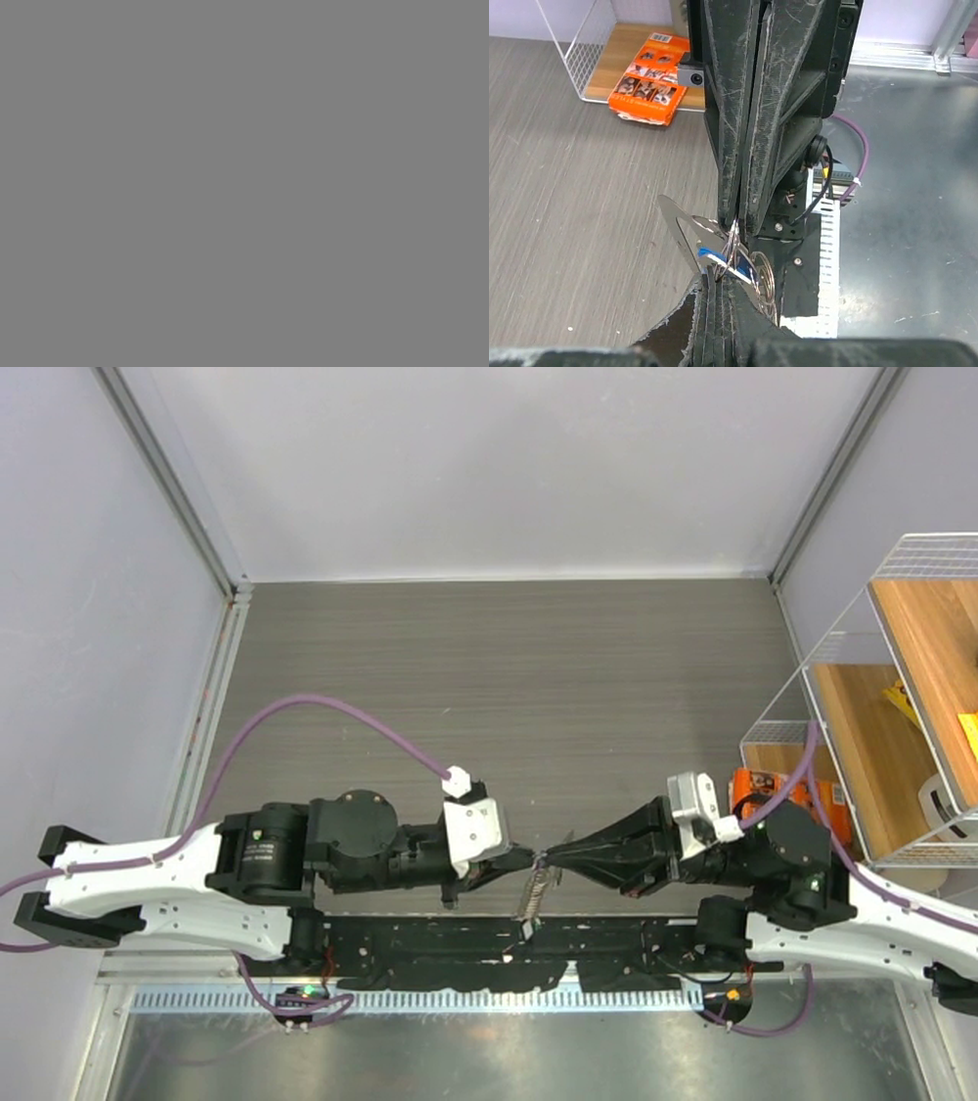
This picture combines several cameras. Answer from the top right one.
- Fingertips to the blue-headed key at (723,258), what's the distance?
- 0.5 inches
